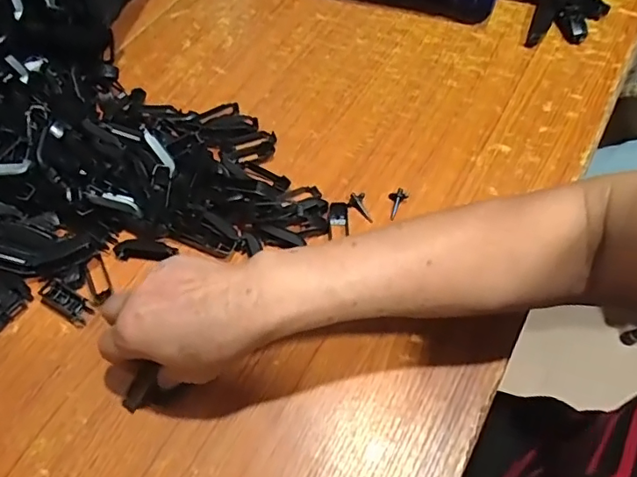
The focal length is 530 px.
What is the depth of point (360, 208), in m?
0.47
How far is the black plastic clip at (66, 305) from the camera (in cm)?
43.4
